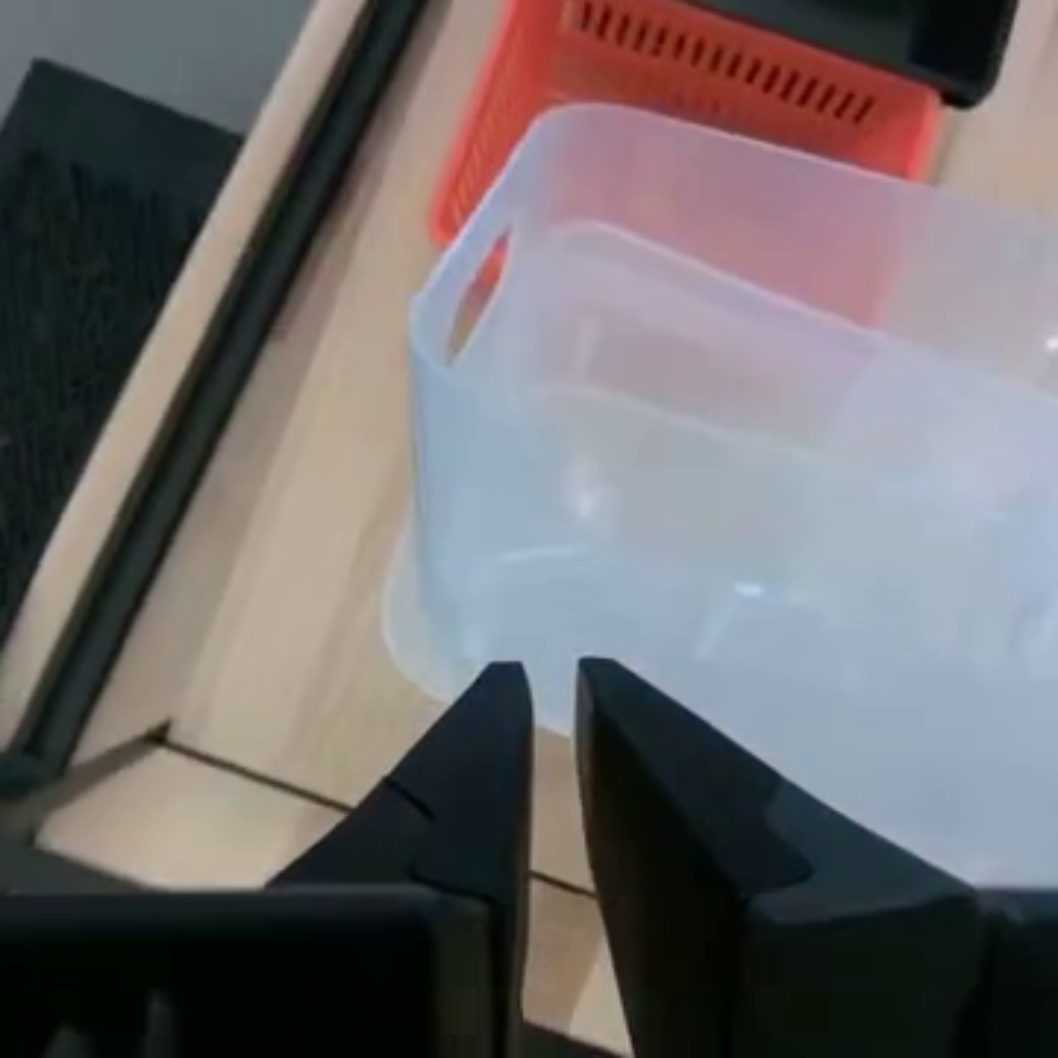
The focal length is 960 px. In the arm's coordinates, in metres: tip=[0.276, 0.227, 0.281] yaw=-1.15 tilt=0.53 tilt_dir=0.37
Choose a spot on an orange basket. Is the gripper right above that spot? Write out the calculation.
Orange basket: at (645, 54)
Where the gripper would land: (470, 710)
Gap right in the picture ~ 0.068 m
Gap up in the picture ~ 0.251 m
Picture right, in the arm's axes = (cos(yaw), sin(yaw)) = (cos(-1.15), sin(-1.15)) = (0.408, -0.913)
Picture up, in the arm's axes = (-sin(yaw), cos(yaw)) = (0.913, 0.408)
Move = gap right * picture right + gap up * picture up = 0.068 * (0.408, -0.913) + 0.251 * (0.913, 0.408) = (0.257, 0.040) m
New position = tip + move = (0.276, 0.227) + (0.257, 0.040) = (0.533, 0.267) m
Distance to move = sqrt(0.257**2 + 0.040**2) = 0.260 m
Lined up (within 0.02 m)? 0.260 >= 0.02, so no
